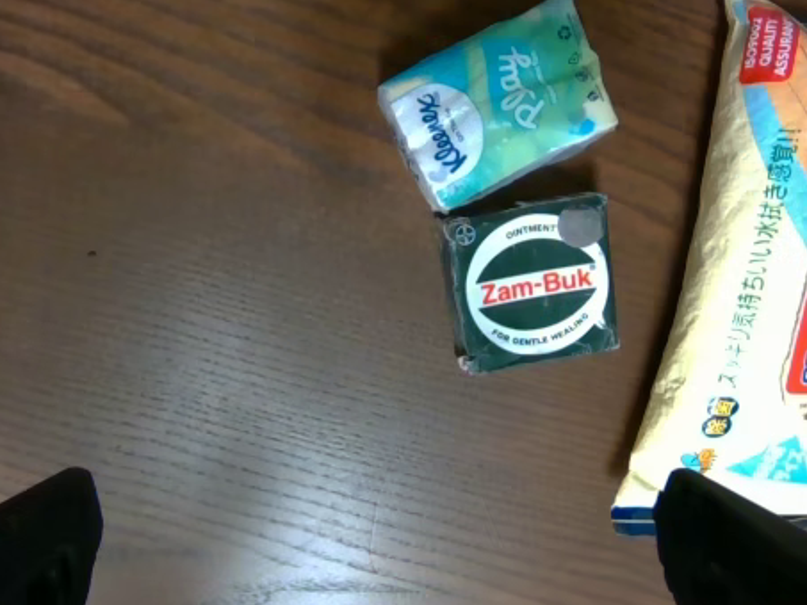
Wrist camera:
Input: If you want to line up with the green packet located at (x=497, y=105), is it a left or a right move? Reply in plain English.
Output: Right, I think.
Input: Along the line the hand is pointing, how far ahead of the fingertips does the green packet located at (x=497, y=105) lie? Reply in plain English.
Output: 14.2 centimeters forward.
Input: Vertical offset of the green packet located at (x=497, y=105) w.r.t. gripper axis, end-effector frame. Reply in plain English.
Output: Estimate: 4.4 centimeters up.
